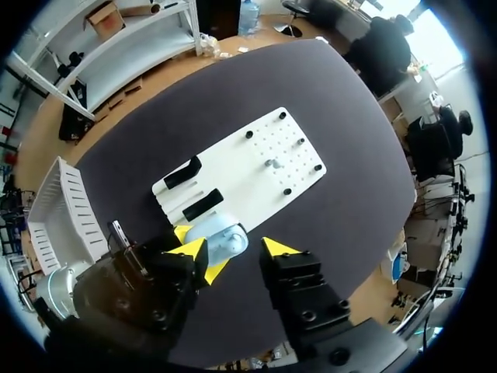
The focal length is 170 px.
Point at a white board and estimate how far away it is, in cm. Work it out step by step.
Location: (251, 186)
Edge pixels: (215, 143), (265, 220)
Size in pixels = √((265 − 215)² + (220 − 143)²) = 92 px
Real size ≈ 16.0 cm
Depth = focal length × real size / size in pixels = 170 × 16.0 / 92 = 29.6 cm
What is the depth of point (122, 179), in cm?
26.8
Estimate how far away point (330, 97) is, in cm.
32.5
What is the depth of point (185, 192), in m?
0.270
